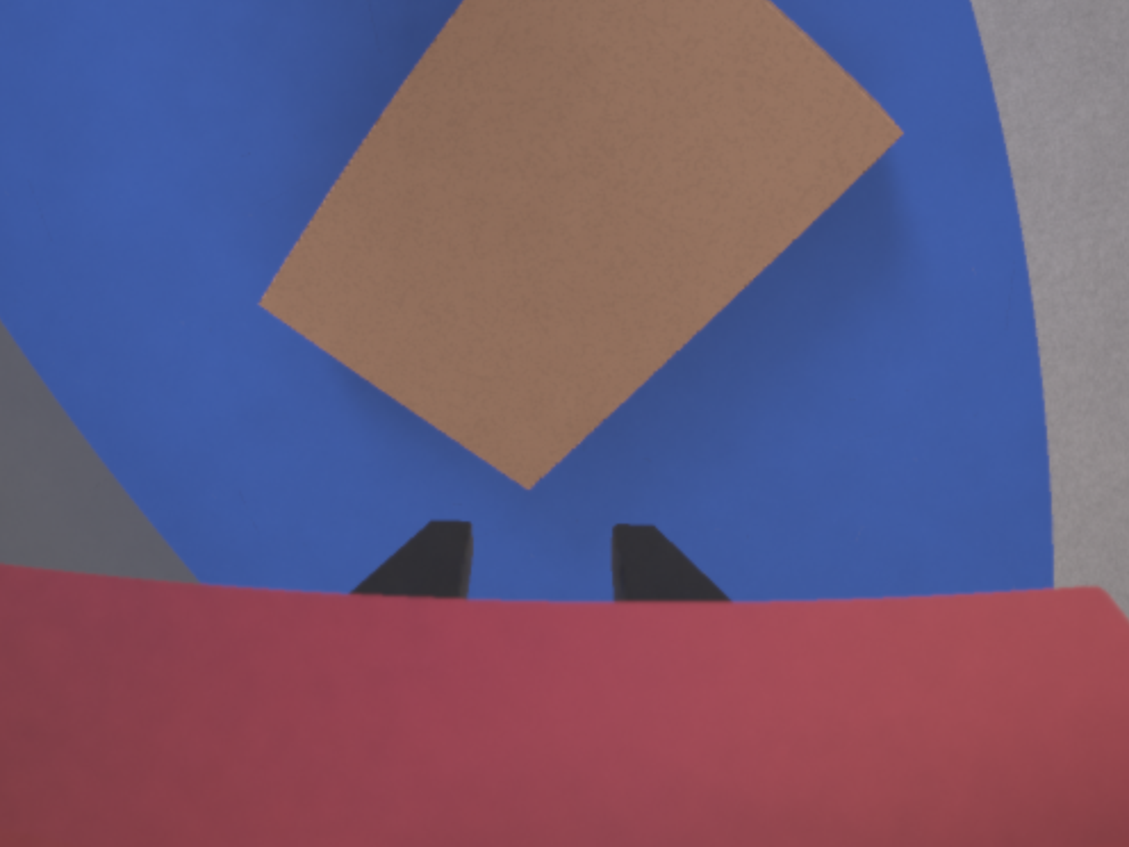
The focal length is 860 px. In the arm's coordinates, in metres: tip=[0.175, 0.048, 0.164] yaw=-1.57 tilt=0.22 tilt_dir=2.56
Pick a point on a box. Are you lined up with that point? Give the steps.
Box: pixel (574, 178)
Going straight down, the gripper lands at: (616, 148)
Error right in the picture ≈ -0.014 m
Error up in the picture ≈ -0.013 m
Picture right, in the arm's axes = (cos(yaw), sin(yaw)) = (cos(-1.57), sin(-1.57)) = (0.001, -1.000)
Picture up, in the arm's axes = (-sin(yaw), cos(yaw)) = (1.000, 0.001)
Move = error right × picture right + error up × picture up = -0.014 × (0.001, -1.000) + (-0.013) × (1.000, 0.001) = (-0.013, 0.014) m
New position = tip + move = (0.175, 0.048) + (-0.013, 0.014) = (0.162, 0.062) m
Length of the move = √((-0.013)² + 0.014²) = 0.019 m
Lined up (within 0.02 m)? 0.019 < 0.02, so yes
